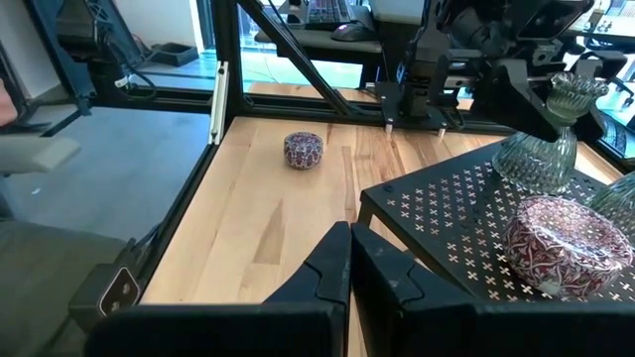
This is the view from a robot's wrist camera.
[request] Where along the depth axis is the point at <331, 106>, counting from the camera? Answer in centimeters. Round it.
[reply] Looks like 64 cm.
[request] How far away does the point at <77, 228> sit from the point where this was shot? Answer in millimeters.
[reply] 1490 mm or so.
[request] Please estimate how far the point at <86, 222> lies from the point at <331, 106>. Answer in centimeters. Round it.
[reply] Approximately 148 cm.
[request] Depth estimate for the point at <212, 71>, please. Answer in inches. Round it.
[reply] 121 in, roughly.
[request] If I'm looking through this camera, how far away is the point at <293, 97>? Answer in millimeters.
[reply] It's 689 mm away.
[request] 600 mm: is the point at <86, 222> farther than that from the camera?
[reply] Yes
